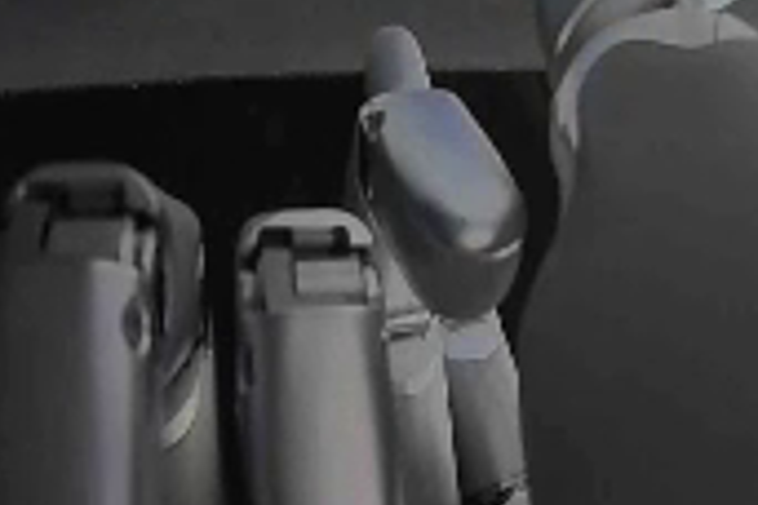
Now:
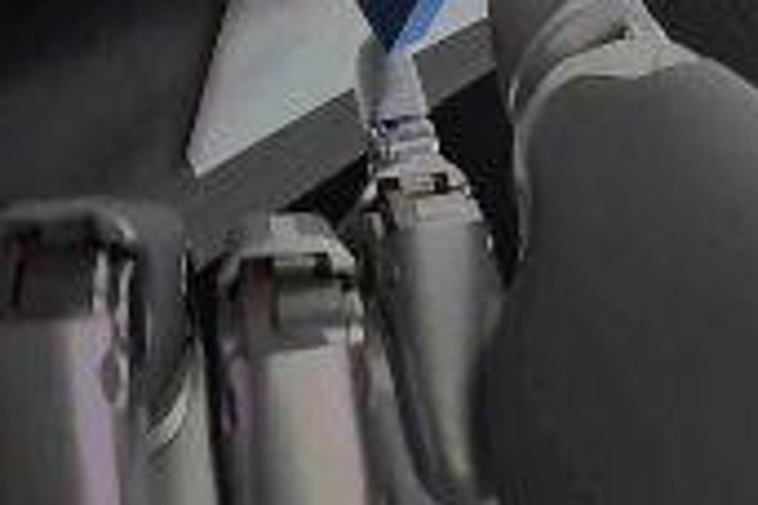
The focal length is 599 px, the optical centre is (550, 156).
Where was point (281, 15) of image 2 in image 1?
out of view
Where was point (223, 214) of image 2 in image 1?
[119, 28]
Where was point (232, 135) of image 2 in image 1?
out of view
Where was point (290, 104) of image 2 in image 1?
out of view
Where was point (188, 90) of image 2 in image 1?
out of view
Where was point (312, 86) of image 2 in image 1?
out of view
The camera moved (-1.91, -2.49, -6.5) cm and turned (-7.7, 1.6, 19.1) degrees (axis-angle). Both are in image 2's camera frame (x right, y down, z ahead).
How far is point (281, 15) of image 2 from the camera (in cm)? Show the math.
Same point in image 1: out of view, so can't triangulate
Estimated depth ~ 13.5 cm
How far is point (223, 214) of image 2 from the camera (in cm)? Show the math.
Same point in image 1: (119, 28)
Lens distortion: too large to triangulate
Estimated depth ~ 22.3 cm
